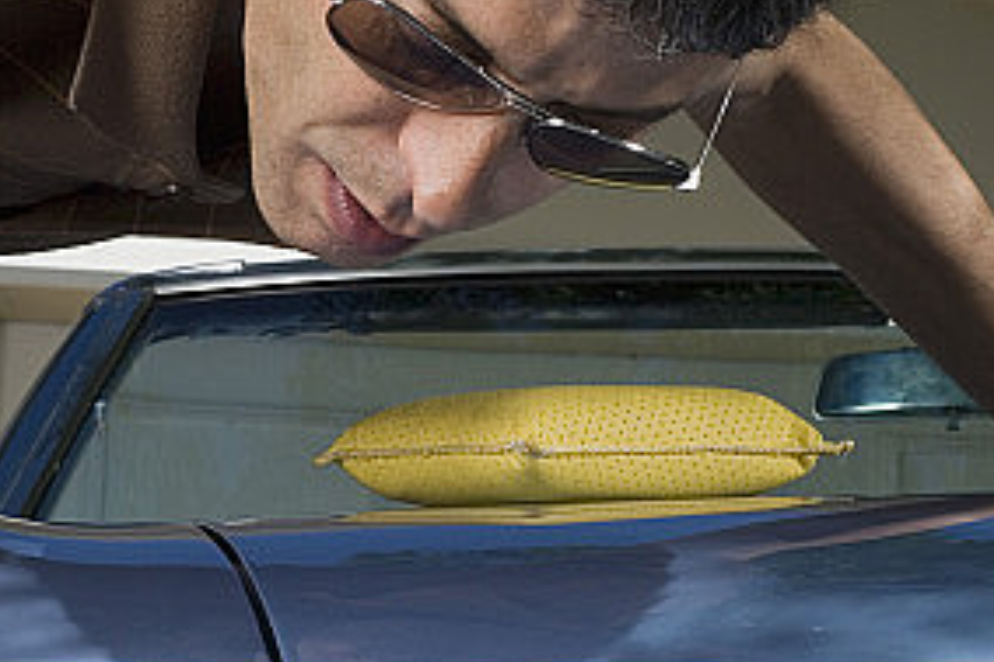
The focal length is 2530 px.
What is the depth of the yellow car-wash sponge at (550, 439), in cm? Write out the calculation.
Edges: (327, 446), (853, 446)
Physical span ≈ 34.9 cm
Span in the image = 853 - 327 = 526 px
Distance from the camera = focal length × physical span / span in the image = 2530 × 34.9 / 526 = 167.9 cm
